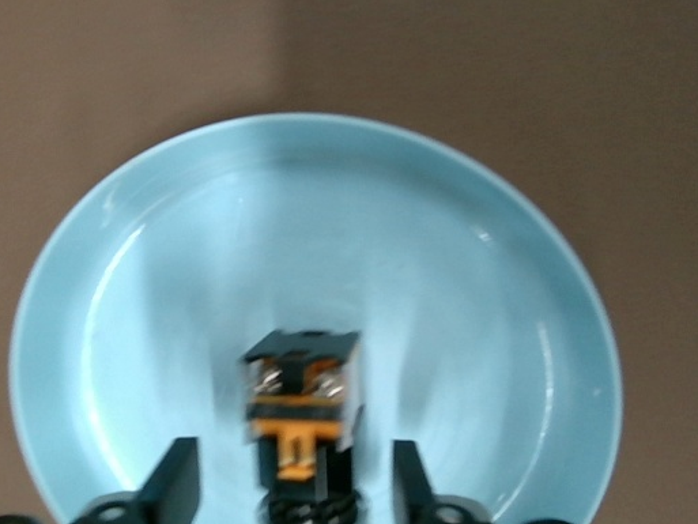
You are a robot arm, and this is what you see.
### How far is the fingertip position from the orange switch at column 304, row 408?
approx 0.038 metres

